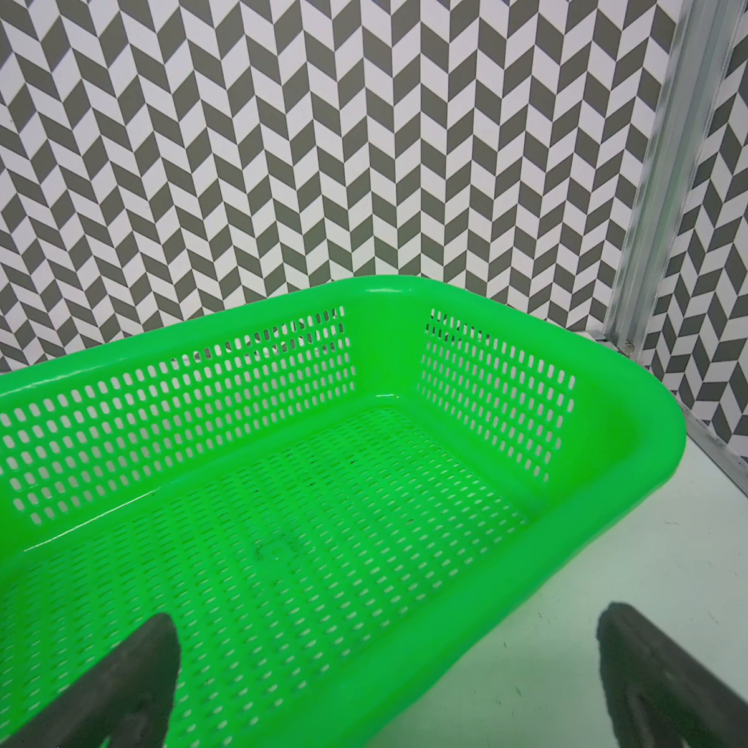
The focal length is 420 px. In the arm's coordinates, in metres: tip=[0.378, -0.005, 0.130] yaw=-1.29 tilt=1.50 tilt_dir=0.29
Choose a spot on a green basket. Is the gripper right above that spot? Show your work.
Green basket: pixel (321, 471)
Going straight down, the gripper lands at: (368, 719)
Error right in the picture ≈ -0.035 m
Error up in the picture ≈ 0.182 m
Picture right, in the arm's axes = (cos(yaw), sin(yaw)) = (cos(-1.29), sin(-1.29)) = (0.277, -0.961)
Picture up, in the arm's axes = (-sin(yaw), cos(yaw)) = (0.961, 0.277)
Move = error right × picture right + error up × picture up = -0.035 × (0.277, -0.961) + 0.182 × (0.961, 0.277) = (0.165, 0.084) m
Target = tip + move = (0.378, -0.005) + (0.165, 0.084) = (0.543, 0.079) m
Distance to move = √(0.165² + 0.084²) = 0.185 m
Lined up (within 0.02 m)? 0.185 ≥ 0.02, so no
